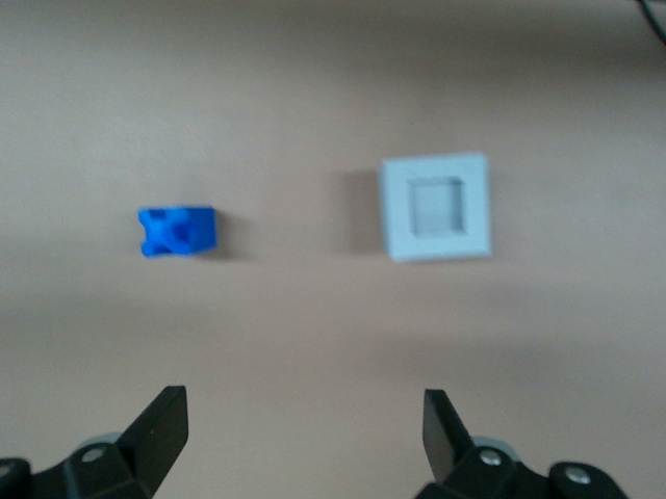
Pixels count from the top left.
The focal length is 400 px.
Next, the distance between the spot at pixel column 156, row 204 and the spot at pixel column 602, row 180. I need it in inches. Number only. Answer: 19.5
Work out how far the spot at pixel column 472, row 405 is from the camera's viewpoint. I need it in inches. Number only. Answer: 18.2
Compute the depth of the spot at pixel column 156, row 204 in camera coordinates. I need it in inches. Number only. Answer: 17.5
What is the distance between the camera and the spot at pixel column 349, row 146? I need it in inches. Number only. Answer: 17.3
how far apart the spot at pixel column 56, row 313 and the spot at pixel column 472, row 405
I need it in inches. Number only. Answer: 19.3
